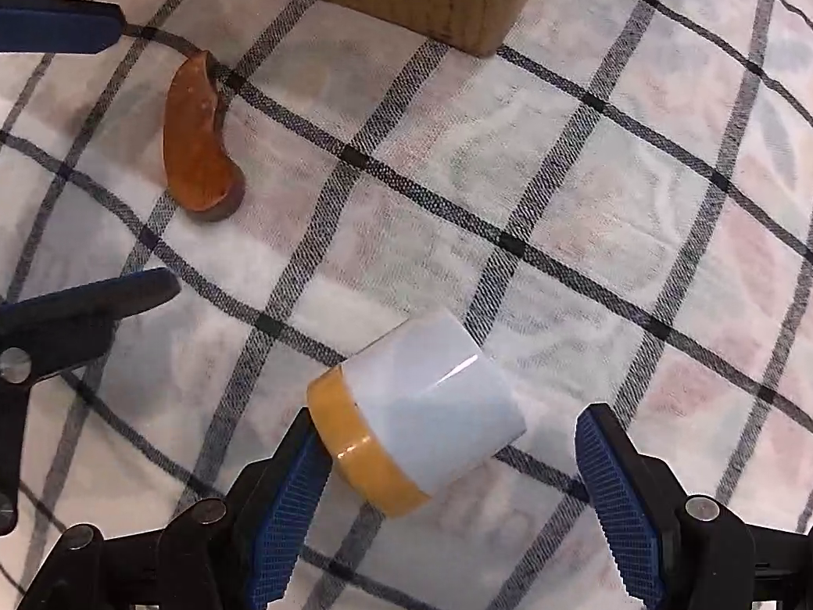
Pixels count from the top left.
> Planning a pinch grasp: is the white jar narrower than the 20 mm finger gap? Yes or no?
No.
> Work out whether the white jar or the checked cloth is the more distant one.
The checked cloth.
